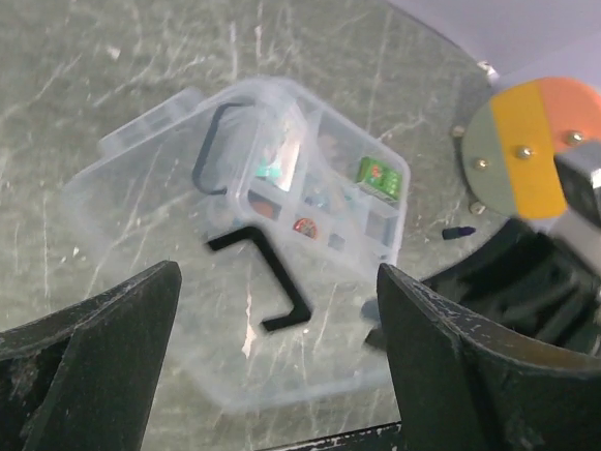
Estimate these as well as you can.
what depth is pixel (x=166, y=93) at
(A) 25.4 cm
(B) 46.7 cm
B
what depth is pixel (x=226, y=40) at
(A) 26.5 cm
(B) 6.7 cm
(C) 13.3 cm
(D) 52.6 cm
D
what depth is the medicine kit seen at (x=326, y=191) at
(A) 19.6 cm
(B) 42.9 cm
B
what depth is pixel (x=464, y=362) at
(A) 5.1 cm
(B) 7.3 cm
B
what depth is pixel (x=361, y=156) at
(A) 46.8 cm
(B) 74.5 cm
A
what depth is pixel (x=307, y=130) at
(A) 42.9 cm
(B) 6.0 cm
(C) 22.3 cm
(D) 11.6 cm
A
